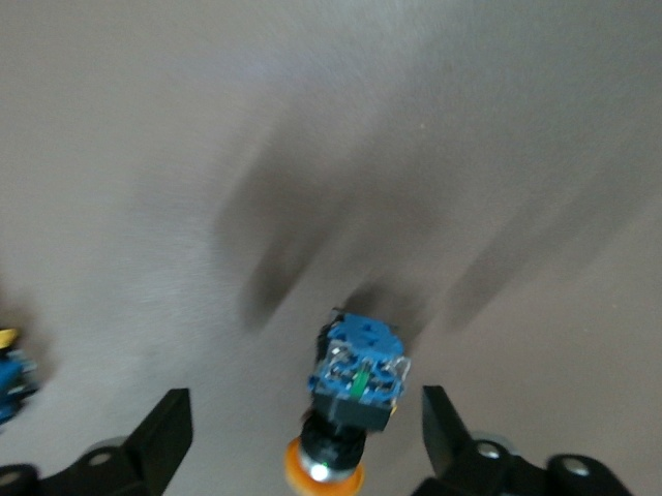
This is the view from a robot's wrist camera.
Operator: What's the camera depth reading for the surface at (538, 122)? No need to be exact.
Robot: Depth: 0.15 meters.
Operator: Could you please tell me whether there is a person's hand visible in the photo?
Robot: No, there is no person's hand visible in the photo.
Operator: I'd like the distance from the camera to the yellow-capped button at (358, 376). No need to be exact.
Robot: Approximately 0.15 meters.
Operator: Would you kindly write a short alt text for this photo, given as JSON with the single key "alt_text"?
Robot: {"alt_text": "A small component with a blue body lies on a plain grey surface near two black gripper fingers, with part of another component at the left edge."}
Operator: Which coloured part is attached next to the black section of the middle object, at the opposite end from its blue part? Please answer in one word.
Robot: Orange
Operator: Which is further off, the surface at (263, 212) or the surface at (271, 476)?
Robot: the surface at (271, 476)
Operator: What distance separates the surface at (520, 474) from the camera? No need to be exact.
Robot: 0.10 meters or so.
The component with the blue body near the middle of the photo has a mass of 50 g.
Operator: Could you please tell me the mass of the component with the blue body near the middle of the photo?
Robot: The component near the middle has a mass of 50 g.
